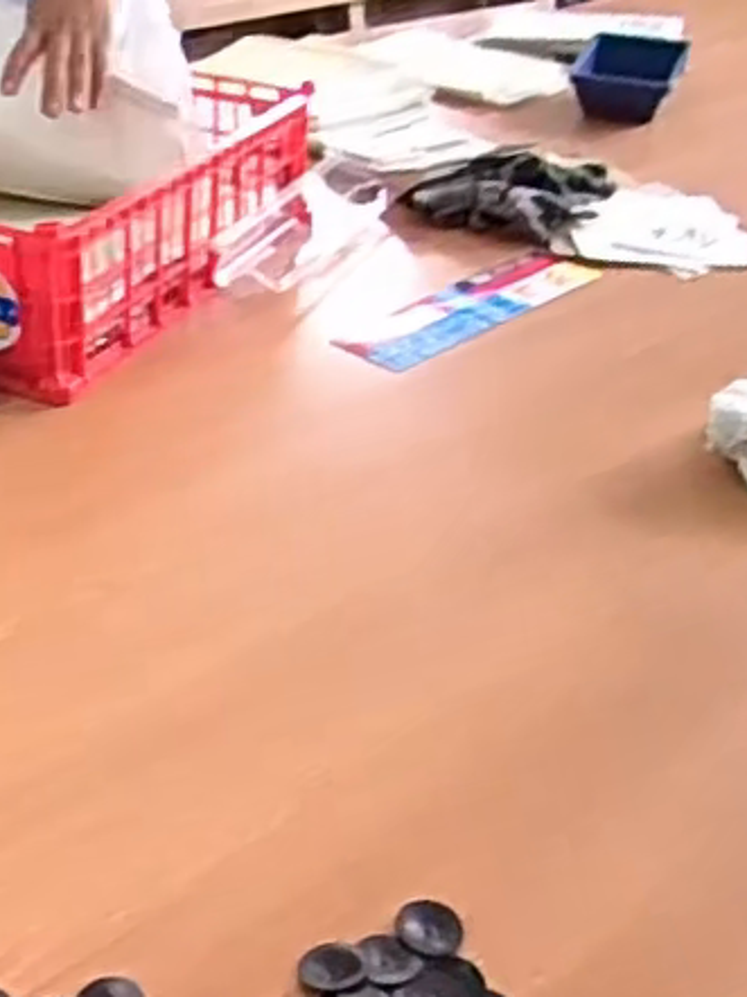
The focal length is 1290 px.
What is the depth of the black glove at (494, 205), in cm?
117.9
